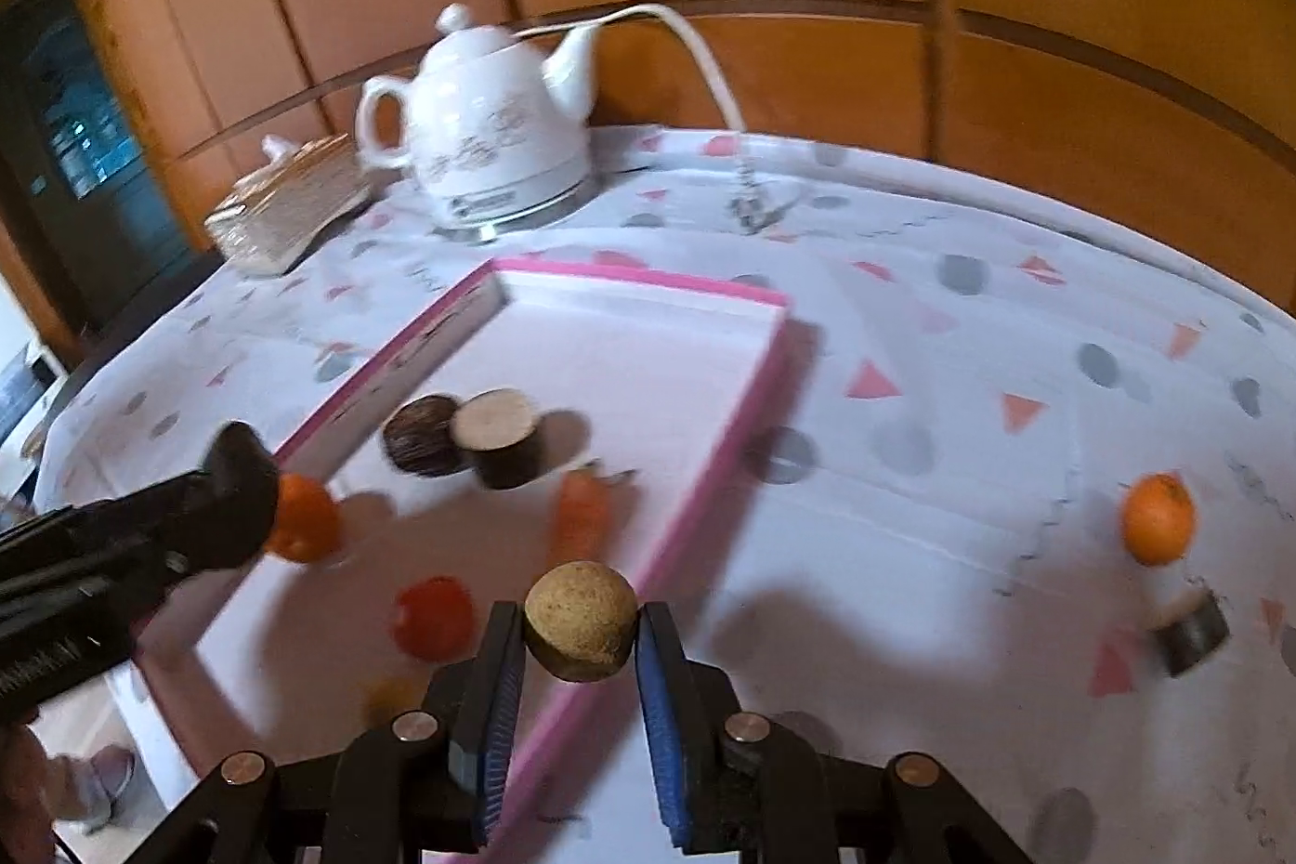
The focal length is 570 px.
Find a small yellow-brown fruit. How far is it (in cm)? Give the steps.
Pixel: (582, 606)
Endpoints: (581, 561), (581, 681)
Apparent span = 681 − 561 = 120 px
Actual span ≈ 2.5 cm
Distance = focal length × actual span / apparent span = 570 × 2.5 / 120 = 11.9 cm
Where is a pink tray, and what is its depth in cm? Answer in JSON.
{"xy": [645, 372], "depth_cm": 27.4}
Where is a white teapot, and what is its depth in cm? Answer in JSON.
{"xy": [495, 145], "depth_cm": 38.1}
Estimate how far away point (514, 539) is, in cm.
22.4
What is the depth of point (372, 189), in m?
0.61
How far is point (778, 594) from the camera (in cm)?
18.6
